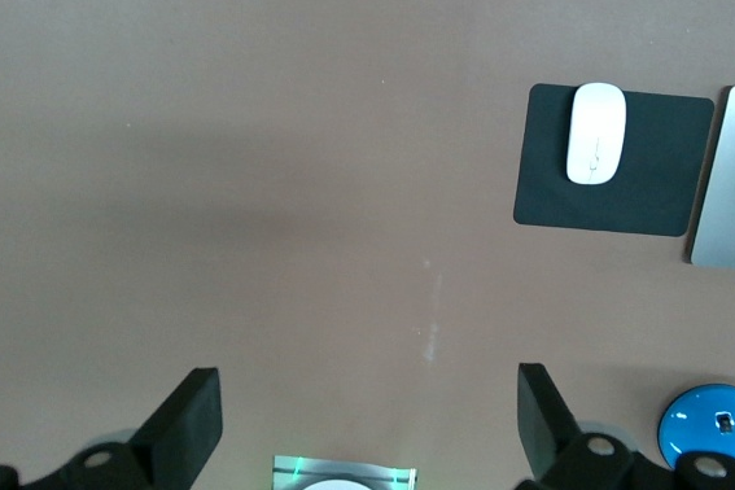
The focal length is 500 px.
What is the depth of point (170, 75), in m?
0.554
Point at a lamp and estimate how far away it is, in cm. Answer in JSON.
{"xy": [713, 425], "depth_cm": 63.4}
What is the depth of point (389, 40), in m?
0.542
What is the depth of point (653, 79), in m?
0.549
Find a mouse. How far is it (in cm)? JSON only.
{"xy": [596, 131], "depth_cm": 54.1}
